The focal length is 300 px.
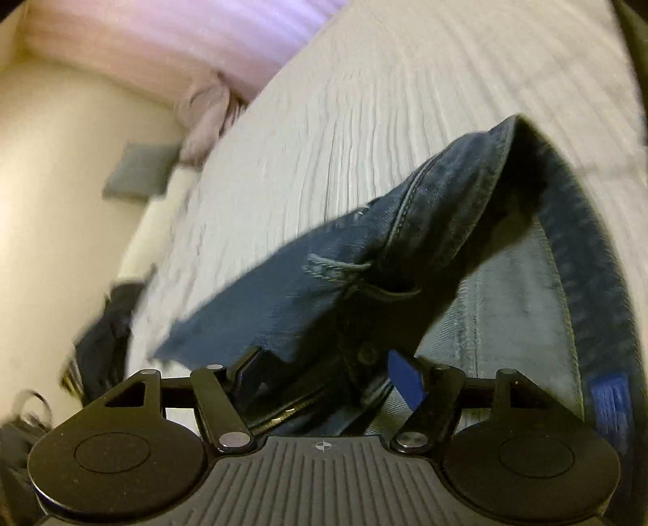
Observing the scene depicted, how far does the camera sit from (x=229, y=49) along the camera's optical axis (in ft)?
3.585

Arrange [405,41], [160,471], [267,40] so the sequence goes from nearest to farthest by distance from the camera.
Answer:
[160,471] < [405,41] < [267,40]

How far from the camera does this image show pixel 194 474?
0.045 meters

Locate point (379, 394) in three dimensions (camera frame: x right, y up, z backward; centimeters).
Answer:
(2.9, -5.7, -14.8)

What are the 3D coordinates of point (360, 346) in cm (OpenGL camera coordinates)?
(1.9, -3.2, -15.3)

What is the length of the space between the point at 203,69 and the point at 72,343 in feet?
4.923

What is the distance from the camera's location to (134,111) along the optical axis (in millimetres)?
1292

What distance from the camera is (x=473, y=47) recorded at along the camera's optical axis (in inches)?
7.61

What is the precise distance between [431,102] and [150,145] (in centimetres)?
155.0

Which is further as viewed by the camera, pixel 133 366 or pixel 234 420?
pixel 133 366

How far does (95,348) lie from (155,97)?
4.592 ft

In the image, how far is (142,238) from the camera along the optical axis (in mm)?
1190

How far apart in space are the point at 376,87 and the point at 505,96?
0.184 metres

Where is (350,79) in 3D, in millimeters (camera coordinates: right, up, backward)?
(39, 294, -367)

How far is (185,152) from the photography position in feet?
4.237

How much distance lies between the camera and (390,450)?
0.185ft

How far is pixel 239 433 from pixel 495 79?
0.262 m

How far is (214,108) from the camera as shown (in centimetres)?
128.3

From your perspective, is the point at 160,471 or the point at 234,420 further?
the point at 234,420

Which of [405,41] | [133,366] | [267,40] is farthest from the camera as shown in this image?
[267,40]

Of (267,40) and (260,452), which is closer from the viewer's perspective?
(260,452)

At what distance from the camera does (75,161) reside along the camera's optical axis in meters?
1.104

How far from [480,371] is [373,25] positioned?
0.582m
